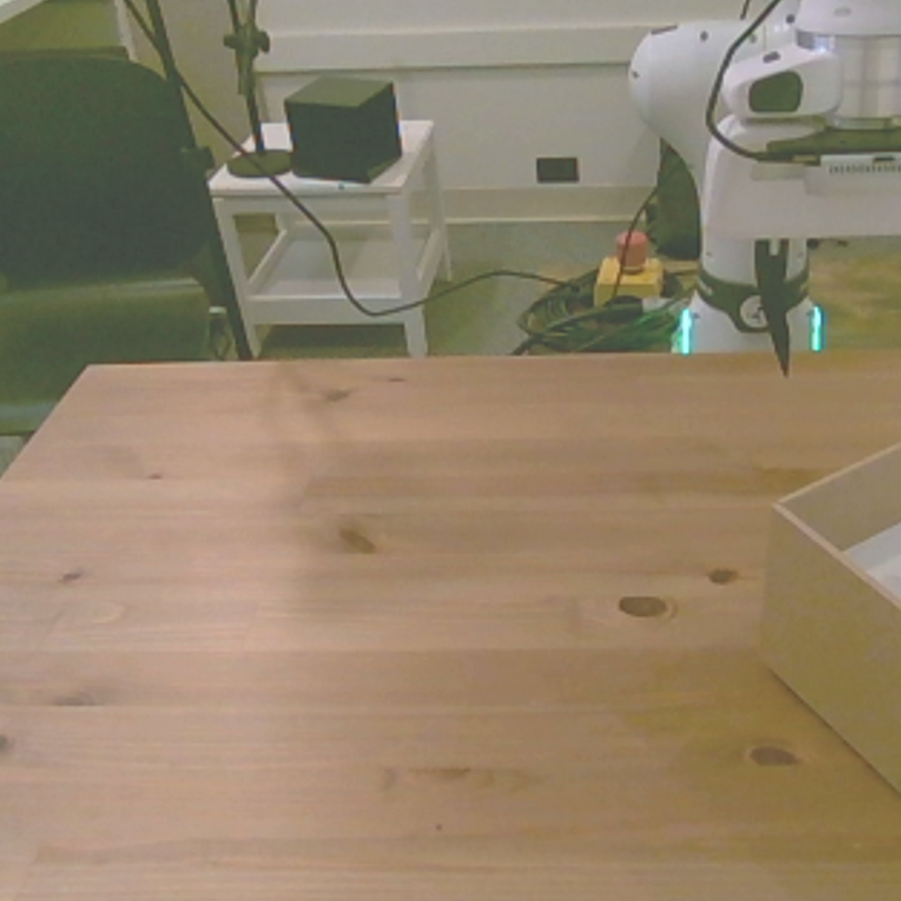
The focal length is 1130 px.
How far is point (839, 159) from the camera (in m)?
0.696
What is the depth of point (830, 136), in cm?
68.6
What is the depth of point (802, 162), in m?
0.697
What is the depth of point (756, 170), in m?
0.701
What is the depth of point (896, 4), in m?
0.628
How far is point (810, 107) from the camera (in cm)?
66.2
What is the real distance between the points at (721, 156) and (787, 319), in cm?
12.4
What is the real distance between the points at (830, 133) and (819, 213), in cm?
5.0
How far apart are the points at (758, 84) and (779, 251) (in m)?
0.110
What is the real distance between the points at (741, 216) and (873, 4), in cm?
14.6
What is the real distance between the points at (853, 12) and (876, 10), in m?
0.013
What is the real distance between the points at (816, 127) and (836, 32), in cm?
5.6
